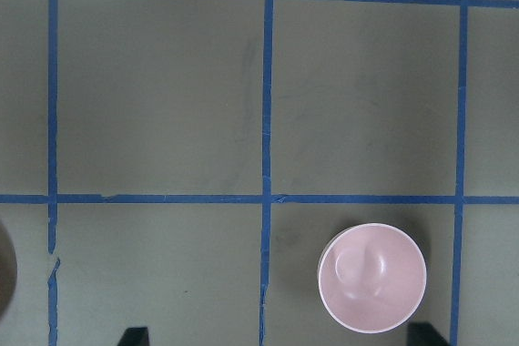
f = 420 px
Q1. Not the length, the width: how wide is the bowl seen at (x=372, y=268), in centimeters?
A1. Approximately 12 centimeters.

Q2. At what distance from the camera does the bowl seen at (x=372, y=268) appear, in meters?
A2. The depth is 0.50 meters.

